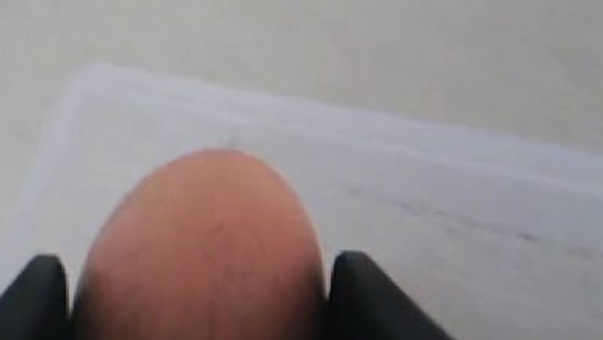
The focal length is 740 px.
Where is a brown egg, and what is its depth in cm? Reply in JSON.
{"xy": [199, 303], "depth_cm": 9.9}
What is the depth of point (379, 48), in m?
0.20
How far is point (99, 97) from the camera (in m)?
0.25
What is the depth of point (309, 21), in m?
0.21
